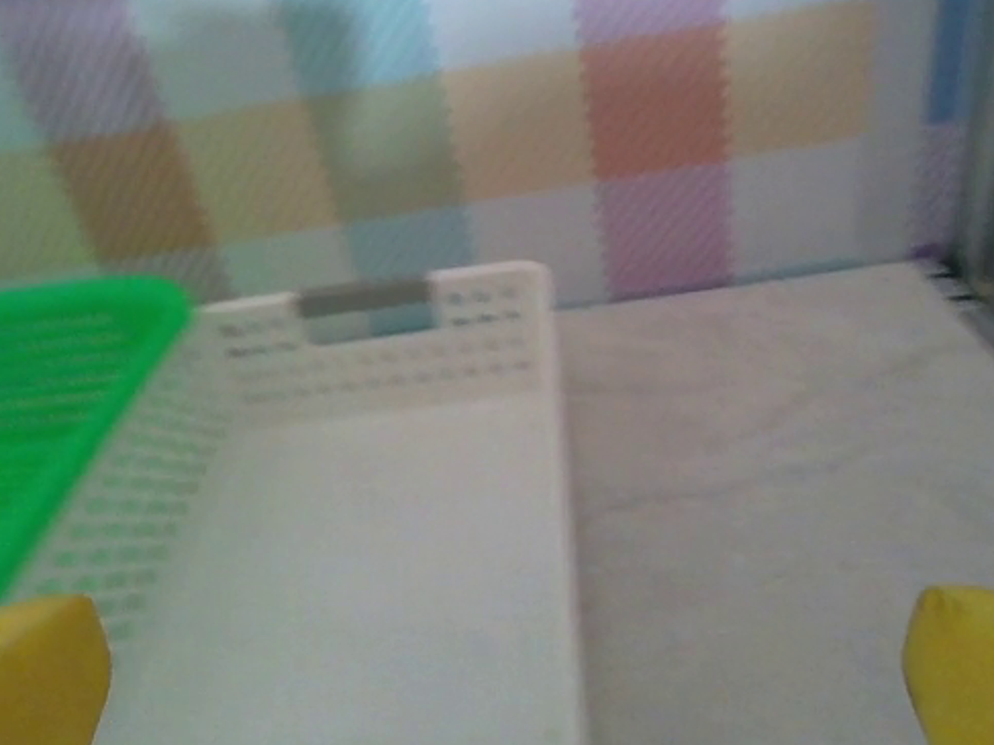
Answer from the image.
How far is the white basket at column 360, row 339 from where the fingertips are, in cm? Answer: 37.6 centimetres
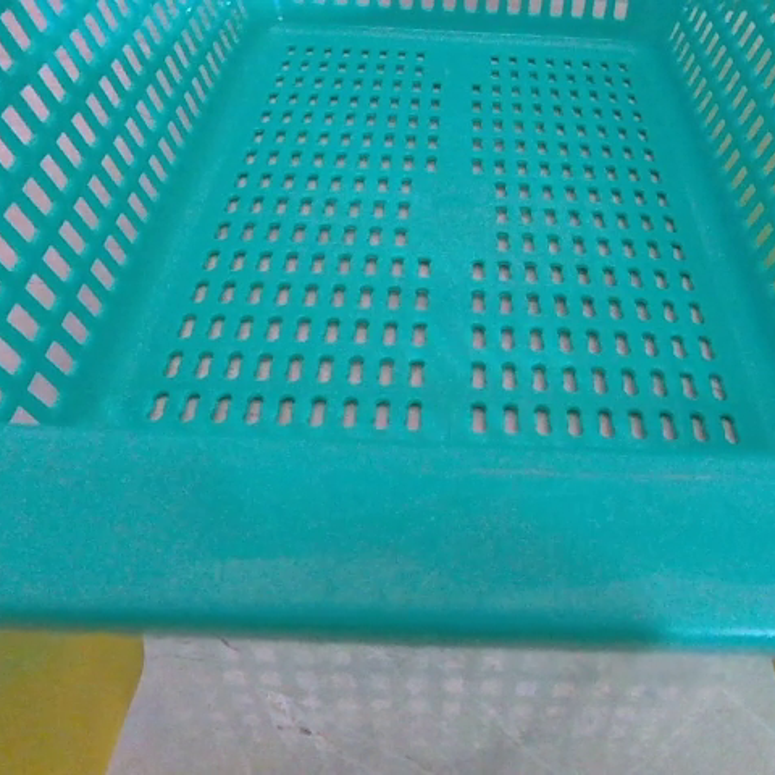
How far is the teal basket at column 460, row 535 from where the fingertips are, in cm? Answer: 3.5 centimetres
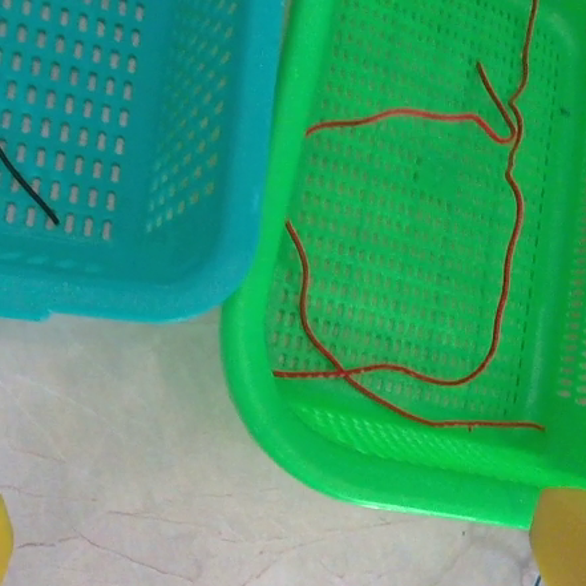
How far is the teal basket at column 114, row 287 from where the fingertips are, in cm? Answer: 9.4 centimetres
